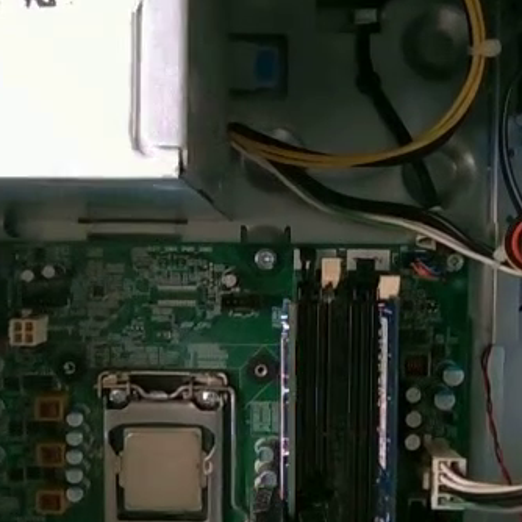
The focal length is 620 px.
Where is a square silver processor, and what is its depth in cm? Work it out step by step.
Pixel: (161, 474)
Edges: (161, 427), (161, 513)
Size in pixels = 513 - 427 = 86 px
True size: about 3.4 cm
Depth = focal length * true size / size in pixels = 620 * 3.4 / 86 = 24.5 cm
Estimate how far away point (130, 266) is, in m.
0.242
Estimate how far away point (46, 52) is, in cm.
9.8
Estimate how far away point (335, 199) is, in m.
0.234
